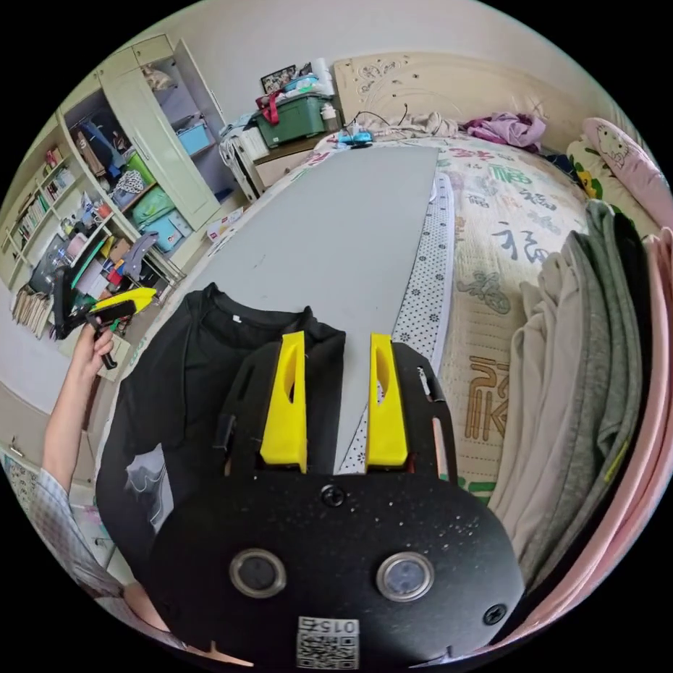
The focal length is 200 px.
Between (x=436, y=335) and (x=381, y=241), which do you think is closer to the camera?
(x=436, y=335)

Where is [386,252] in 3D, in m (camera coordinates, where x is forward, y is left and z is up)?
(0.278, -0.073, 0.121)

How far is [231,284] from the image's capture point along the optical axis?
1.118 feet

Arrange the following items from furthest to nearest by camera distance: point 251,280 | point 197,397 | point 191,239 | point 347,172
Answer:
point 191,239, point 347,172, point 251,280, point 197,397

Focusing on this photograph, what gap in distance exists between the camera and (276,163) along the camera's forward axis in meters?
1.034

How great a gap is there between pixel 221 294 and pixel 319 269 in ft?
0.582

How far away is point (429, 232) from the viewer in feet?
0.931

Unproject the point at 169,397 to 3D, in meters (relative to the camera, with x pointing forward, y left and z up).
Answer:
(0.245, 0.258, -0.094)

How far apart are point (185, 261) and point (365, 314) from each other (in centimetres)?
215.6

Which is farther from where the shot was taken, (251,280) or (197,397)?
(251,280)

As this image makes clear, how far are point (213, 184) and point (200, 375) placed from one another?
2.613m

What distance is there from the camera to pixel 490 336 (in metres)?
0.188

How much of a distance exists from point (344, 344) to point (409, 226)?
24.2 cm

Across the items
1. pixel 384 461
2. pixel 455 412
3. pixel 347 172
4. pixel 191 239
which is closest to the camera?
pixel 384 461

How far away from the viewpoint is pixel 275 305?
0.280 metres

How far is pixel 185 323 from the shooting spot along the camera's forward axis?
30.8 cm

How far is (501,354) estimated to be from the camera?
0.175 m

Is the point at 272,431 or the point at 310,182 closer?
the point at 272,431

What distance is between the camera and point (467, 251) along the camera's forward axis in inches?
9.89

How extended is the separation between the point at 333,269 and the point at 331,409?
0.195 metres

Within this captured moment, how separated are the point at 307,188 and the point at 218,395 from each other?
579 millimetres

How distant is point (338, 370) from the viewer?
0.631ft

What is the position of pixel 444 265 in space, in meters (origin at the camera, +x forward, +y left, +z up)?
(0.245, -0.146, 0.095)
